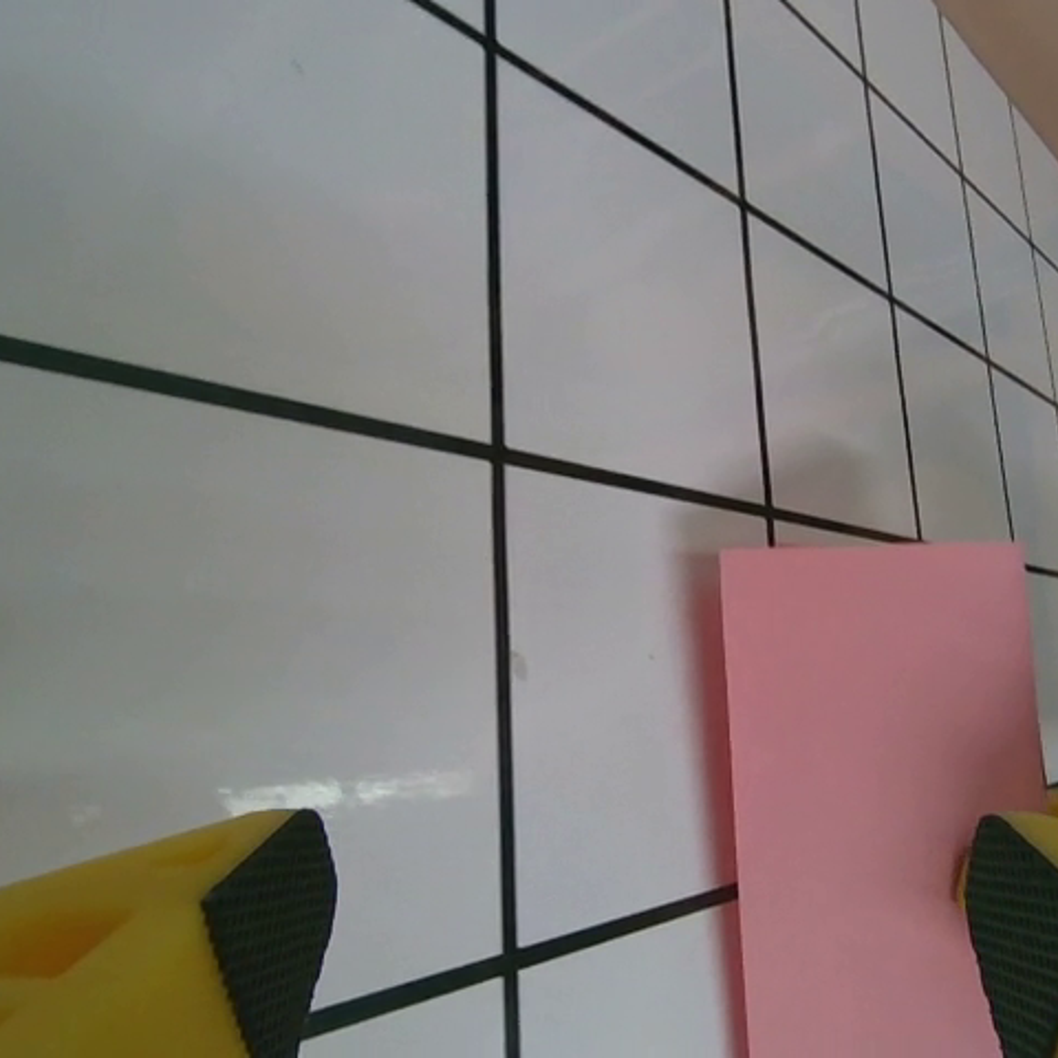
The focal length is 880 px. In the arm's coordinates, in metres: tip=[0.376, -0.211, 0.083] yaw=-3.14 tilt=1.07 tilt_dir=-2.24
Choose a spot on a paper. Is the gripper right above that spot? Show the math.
Paper: pixel (873, 750)
Where the gripper would land: (306, 832)
Offset right in the image ≈ 0.133 m
Offset up in the image ≈ 0.018 m
Image right, in the arm's axes = (cos(yaw), sin(yaw)) = (cos(-3.14), sin(-3.14)) = (-1.000, -0.002)
Image up, in the arm's axes = (-sin(yaw), cos(yaw)) = (0.002, -1.000)
Move = offset right * image right + offset up * image up = 0.133 * (-1.000, -0.002) + 0.018 * (0.002, -1.000) = (-0.133, -0.018) m
Target = tip + move = (0.376, -0.211) + (-0.133, -0.018) = (0.243, -0.229) m
Distance to move = sqrt((-0.133)^2 + (-0.018)^2) = 0.134 m
Lined up (within 0.02 m)? 0.134 >= 0.02, so no
